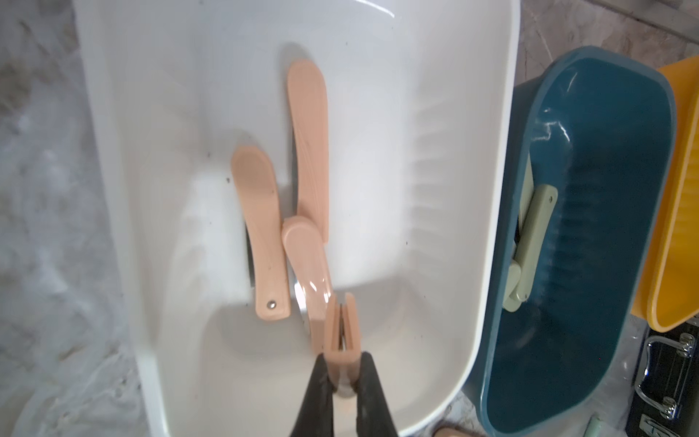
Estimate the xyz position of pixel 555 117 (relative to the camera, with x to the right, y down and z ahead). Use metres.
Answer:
(0.182, -0.089, 0.212)

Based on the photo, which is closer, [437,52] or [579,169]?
[437,52]

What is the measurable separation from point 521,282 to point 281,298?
19.9 cm

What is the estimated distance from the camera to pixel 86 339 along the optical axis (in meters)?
0.131

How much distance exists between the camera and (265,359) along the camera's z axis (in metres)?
0.160

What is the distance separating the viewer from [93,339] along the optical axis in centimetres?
13.2

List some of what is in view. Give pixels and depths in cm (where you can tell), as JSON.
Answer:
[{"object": "yellow box", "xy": [677, 227]}, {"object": "peach knife", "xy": [339, 330], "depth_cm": 9.4}, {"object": "blue box", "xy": [605, 188], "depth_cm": 20.7}, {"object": "white box", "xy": [491, 188], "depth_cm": 12.4}]

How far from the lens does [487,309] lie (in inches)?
5.59

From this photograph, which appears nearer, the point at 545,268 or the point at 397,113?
the point at 397,113

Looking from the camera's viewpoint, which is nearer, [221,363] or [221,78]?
[221,78]

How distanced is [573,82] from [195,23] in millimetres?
229

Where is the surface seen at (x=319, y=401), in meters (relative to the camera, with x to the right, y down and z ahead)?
(-0.007, 0.047, 0.070)

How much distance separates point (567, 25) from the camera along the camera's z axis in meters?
0.207

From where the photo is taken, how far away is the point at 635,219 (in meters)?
0.191

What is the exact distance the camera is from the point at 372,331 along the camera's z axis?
0.187 m

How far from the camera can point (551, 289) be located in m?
0.241

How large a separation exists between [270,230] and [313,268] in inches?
1.33

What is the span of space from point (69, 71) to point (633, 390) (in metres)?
0.736
